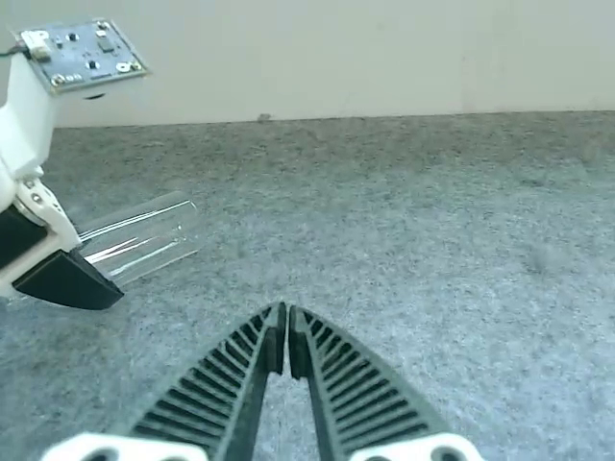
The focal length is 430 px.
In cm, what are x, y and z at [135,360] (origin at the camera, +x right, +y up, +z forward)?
(-9.3, -6.6, 22.2)

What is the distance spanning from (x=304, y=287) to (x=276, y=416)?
79mm

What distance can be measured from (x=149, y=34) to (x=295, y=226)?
0.217 meters

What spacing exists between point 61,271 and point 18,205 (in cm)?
3.4

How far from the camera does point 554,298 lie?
0.254m

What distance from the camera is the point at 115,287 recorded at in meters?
0.236

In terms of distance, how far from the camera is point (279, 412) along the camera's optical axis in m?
0.201

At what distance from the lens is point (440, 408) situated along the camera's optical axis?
203mm

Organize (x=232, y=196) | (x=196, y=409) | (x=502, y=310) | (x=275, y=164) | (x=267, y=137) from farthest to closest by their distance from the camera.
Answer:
(x=267, y=137)
(x=275, y=164)
(x=232, y=196)
(x=502, y=310)
(x=196, y=409)

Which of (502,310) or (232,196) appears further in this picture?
(232,196)

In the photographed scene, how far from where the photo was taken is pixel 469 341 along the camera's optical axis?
0.231 meters

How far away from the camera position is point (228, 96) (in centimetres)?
40.8

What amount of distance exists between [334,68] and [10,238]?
0.995ft

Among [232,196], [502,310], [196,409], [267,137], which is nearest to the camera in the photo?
[196,409]

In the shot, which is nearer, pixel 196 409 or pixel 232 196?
pixel 196 409

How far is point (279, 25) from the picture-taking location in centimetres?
37.1

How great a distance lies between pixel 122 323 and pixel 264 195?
137 mm

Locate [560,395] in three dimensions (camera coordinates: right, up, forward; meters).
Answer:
(0.116, -0.079, 0.208)

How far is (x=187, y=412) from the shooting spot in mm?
86

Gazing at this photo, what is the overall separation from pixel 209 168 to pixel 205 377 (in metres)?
0.283

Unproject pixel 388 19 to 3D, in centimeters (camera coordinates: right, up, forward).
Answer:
(6.0, 18.2, 37.5)

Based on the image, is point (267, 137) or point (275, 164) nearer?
point (275, 164)

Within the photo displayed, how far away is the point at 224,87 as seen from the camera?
1.319ft
